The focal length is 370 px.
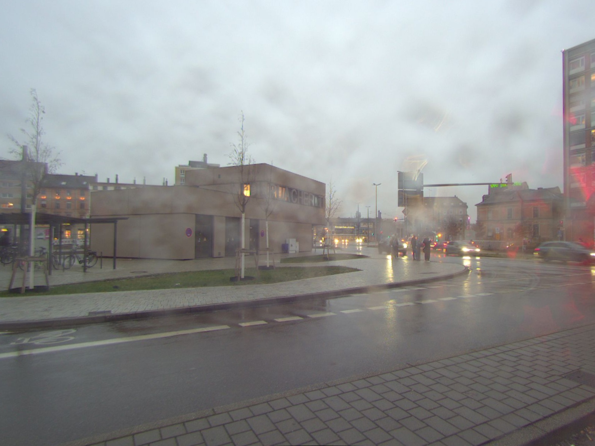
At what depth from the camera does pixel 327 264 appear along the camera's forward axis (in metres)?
19.4

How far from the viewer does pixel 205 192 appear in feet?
82.8

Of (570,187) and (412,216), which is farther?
(570,187)

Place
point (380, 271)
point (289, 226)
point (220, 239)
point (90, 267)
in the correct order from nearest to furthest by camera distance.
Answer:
1. point (380, 271)
2. point (90, 267)
3. point (220, 239)
4. point (289, 226)

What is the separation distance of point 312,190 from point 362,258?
17699mm

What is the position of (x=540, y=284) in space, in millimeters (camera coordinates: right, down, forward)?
(7085, 1735, 10229)

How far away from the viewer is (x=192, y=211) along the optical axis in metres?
24.1

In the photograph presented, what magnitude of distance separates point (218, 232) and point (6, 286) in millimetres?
15435

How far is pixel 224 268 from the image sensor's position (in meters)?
19.2

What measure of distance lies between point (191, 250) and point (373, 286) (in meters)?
16.1

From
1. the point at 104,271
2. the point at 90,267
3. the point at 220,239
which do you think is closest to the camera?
the point at 104,271

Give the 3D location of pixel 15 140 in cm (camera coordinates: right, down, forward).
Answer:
(-843, -237, 1152)

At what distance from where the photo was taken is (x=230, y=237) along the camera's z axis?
91.7 ft

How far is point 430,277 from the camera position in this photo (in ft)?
41.5

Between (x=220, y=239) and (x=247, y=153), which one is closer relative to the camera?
(x=247, y=153)

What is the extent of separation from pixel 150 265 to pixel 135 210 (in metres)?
7.18

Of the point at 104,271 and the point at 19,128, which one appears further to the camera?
the point at 104,271

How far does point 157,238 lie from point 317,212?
20.2 m

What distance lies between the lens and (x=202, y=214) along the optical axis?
82.9ft

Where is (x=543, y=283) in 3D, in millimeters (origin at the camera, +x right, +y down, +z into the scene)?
(7418, 1736, 10572)

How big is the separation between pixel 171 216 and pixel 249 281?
1373 cm

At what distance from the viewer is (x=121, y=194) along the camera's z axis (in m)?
26.1

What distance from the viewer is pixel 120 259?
72.0 ft
